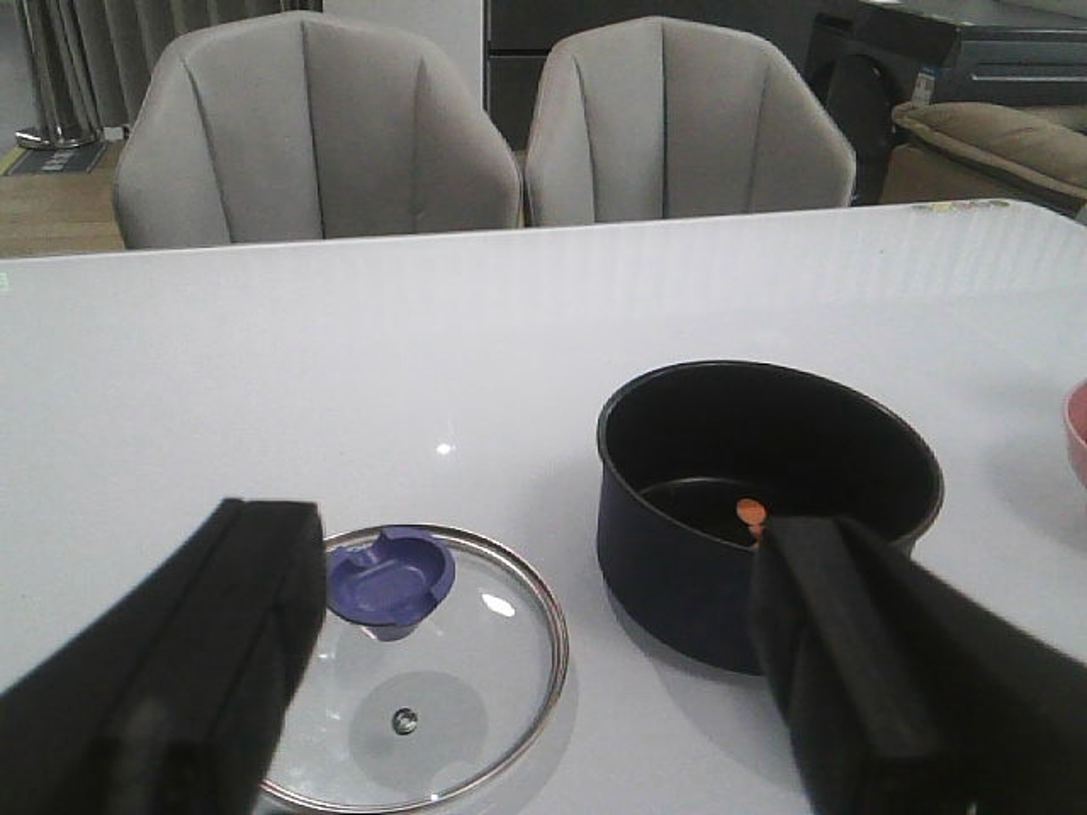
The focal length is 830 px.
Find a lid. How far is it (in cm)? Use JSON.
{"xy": [405, 720], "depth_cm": 36.4}
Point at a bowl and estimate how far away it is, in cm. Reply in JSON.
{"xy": [715, 433], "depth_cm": 52.3}
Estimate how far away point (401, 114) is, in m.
1.085
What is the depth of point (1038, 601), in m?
0.469
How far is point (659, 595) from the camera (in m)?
0.407
